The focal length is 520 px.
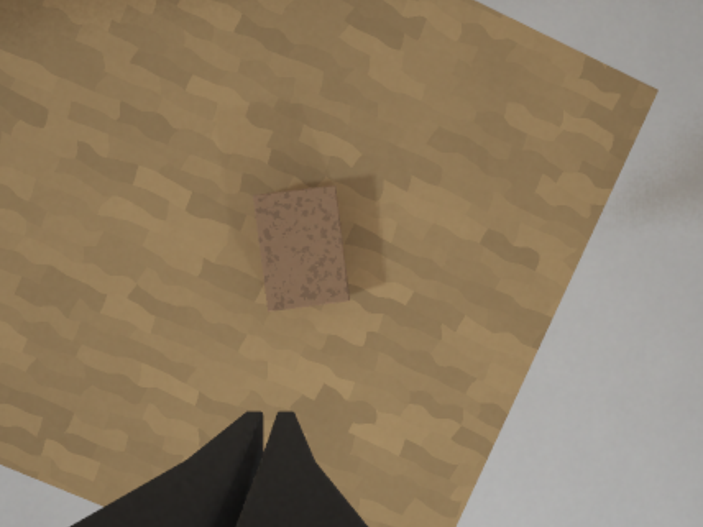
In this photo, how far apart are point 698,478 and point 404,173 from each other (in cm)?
28.6

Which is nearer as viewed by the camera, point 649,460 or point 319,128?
point 319,128

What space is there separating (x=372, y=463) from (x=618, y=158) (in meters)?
0.26

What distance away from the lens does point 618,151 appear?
33.6 centimetres

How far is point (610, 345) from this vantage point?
345 millimetres

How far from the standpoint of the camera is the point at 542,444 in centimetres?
34.7

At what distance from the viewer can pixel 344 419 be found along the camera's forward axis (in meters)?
0.34

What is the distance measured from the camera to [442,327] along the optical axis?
0.34 m

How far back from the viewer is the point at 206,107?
0.32 metres

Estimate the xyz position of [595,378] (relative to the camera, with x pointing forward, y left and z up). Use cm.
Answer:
(34.6, -16.2, -7.6)

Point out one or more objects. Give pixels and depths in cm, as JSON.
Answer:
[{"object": "box", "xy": [301, 248], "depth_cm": 30.4}]

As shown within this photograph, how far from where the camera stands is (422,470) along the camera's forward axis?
1.131ft

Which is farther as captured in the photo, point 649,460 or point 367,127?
point 649,460

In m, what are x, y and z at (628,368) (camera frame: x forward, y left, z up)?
(0.346, -0.184, -0.070)

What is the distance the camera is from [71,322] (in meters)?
0.33

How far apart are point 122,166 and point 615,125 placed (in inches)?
12.44

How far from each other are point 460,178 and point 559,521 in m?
0.24
